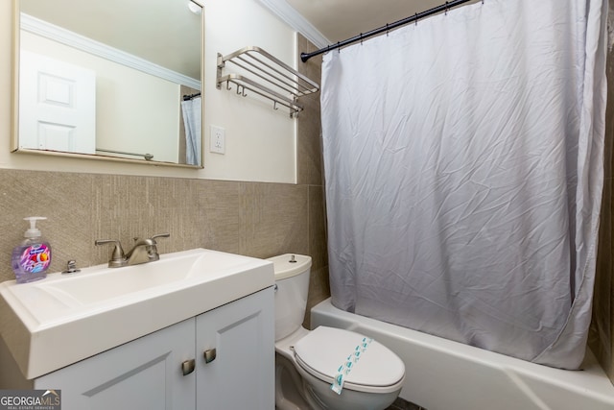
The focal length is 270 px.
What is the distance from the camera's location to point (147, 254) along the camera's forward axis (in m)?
0.87

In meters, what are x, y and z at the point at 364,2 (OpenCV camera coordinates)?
(0.32, -1.15, 1.51)

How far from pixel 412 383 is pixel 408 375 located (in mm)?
33

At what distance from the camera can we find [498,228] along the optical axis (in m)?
1.17

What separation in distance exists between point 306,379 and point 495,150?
1.24m

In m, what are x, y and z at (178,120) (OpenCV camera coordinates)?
(-0.51, -0.34, 1.06)

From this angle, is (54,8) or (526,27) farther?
(526,27)

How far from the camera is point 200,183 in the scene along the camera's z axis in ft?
3.62

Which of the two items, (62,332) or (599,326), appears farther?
(599,326)

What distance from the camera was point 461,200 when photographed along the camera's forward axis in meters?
1.25

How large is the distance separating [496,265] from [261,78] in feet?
4.64

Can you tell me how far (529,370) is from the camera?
1.07 metres

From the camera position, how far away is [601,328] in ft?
3.61

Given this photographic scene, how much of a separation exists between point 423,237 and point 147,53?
1427mm

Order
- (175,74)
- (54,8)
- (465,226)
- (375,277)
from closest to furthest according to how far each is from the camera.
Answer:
(54,8)
(175,74)
(465,226)
(375,277)

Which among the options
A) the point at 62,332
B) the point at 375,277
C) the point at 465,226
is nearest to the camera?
the point at 62,332

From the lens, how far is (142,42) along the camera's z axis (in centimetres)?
97

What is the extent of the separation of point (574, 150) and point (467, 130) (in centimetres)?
38

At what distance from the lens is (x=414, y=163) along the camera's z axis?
135 cm

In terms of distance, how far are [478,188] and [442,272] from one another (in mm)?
429

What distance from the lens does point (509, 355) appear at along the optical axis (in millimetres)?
1168

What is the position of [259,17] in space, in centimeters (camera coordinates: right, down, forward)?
(-25, -97, 139)

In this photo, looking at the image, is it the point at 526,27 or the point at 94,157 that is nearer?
the point at 94,157
